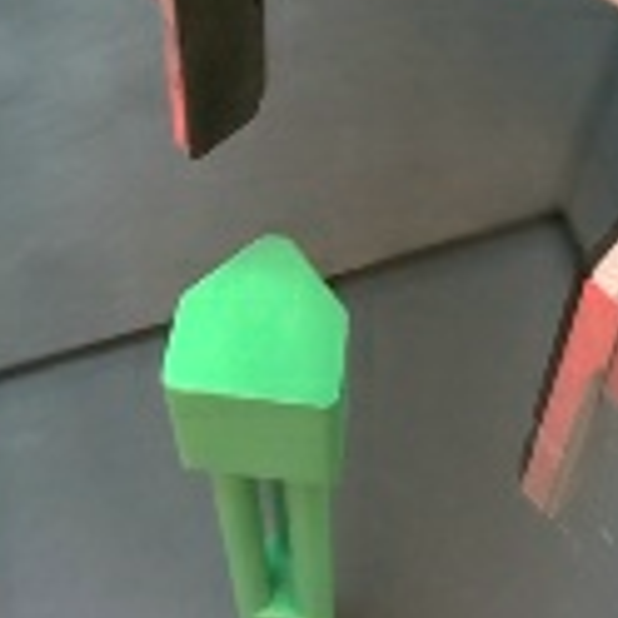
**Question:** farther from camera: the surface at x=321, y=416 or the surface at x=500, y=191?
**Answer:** the surface at x=500, y=191

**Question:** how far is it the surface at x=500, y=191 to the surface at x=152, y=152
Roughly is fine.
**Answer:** ~0.17 m

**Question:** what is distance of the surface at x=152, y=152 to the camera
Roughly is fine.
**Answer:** ~0.36 m

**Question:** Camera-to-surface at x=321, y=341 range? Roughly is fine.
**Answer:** ~0.18 m

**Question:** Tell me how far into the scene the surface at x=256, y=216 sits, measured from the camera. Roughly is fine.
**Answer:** ~0.37 m

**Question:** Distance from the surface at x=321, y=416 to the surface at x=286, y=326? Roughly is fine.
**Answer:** ~0.02 m

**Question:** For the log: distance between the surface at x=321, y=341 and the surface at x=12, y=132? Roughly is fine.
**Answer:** ~0.23 m

